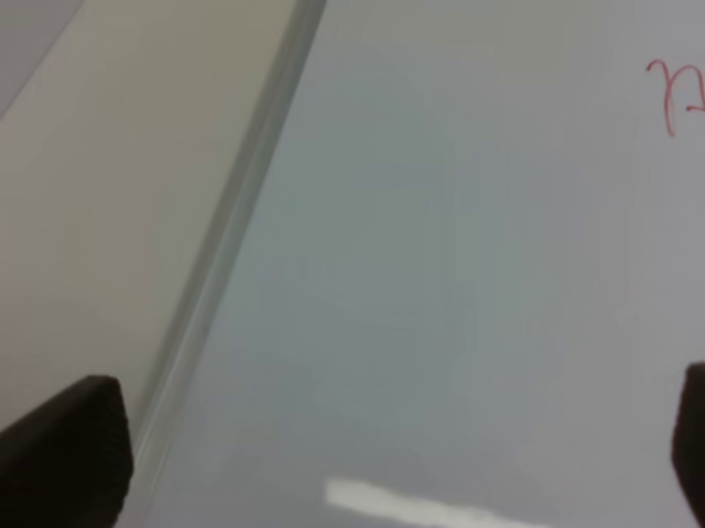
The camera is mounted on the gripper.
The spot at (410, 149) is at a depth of 46.4 cm.
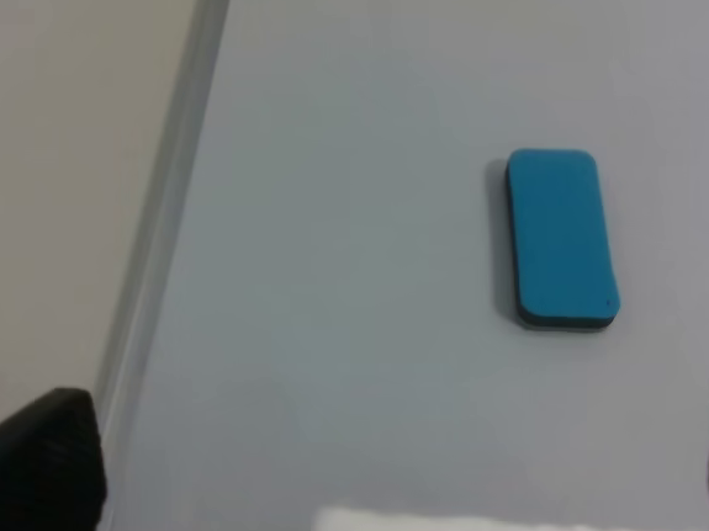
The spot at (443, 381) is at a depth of 38.0 cm.
